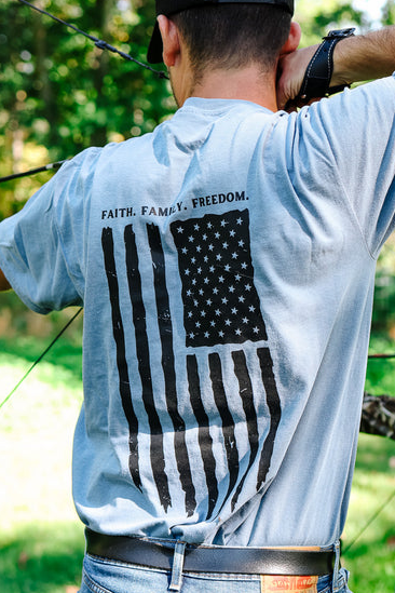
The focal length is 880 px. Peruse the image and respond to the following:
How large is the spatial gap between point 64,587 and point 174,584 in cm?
309

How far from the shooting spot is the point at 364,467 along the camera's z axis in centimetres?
624

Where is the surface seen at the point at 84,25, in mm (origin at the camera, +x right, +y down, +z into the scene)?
(-1512, -3614, 12350)

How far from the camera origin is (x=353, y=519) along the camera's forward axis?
5.23m

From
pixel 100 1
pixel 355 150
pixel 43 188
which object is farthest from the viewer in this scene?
pixel 100 1

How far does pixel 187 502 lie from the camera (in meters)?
1.40

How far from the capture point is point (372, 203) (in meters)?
1.36

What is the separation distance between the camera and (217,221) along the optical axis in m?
1.39

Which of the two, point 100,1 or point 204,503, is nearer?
point 204,503

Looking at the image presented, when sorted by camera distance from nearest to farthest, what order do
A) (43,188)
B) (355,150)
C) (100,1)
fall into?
(355,150), (43,188), (100,1)

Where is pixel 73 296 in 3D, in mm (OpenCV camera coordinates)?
(-228, 2, 1637)

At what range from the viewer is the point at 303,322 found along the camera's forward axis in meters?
1.37

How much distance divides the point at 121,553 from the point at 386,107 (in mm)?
817

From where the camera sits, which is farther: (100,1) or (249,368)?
(100,1)

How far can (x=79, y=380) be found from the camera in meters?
9.02

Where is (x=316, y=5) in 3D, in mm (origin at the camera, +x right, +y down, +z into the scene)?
(2202, -5294, 16777)

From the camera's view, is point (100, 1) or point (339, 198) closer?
point (339, 198)

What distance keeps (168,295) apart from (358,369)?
0.34m

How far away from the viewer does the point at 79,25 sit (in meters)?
12.4

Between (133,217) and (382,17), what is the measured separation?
12231 millimetres

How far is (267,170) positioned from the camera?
4.46 ft

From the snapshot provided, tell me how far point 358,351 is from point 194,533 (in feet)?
1.32

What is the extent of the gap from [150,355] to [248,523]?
316mm
